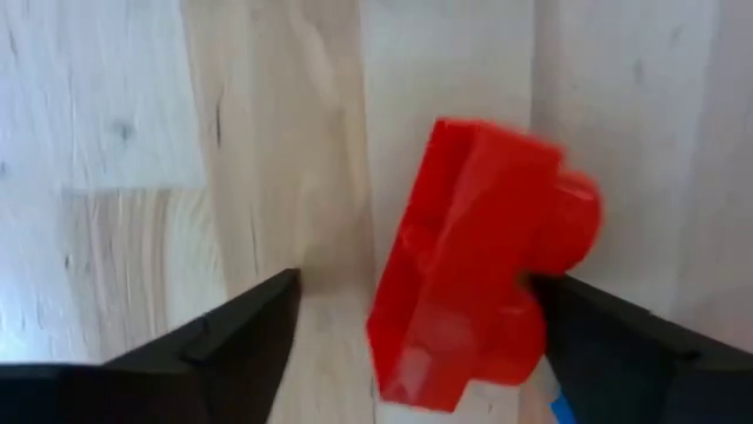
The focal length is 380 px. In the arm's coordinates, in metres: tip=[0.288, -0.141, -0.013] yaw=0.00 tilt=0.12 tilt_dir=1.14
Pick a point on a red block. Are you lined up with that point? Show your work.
Red block: pixel (477, 265)
Spot straight below the gripper: (414, 282)
Error right in the picture: about 0.008 m
Error up in the picture: about 0.016 m
Picture right, in the arm's axes = (cos(yaw), sin(yaw)) = (cos(0.00), sin(0.00)) = (1.000, 0.000)
Picture up, in the arm's axes = (-sin(yaw), cos(yaw)) = (0.000, 1.000)
Move = error right * picture right + error up * picture up = 0.008 * (1.000, 0.000) + 0.016 * (0.000, 1.000) = (0.008, 0.016) m
Goal = tip + move = (0.288, -0.141) + (0.008, 0.016) = (0.296, -0.125) m
Distance to move = sqrt(0.008^2 + 0.016^2) = 0.018 m
Lined up (within 0.02 m)? 0.018 < 0.02, so yes
